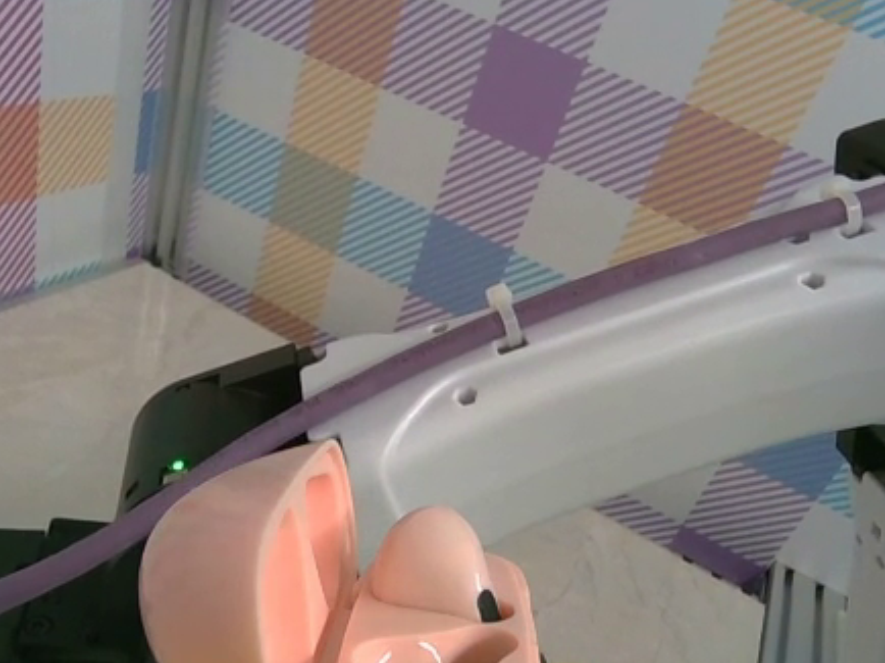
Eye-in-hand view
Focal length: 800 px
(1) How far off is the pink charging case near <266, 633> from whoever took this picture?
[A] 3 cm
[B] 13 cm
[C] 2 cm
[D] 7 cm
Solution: [D] 7 cm
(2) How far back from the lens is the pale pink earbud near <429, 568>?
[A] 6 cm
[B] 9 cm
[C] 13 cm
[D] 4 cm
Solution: [B] 9 cm
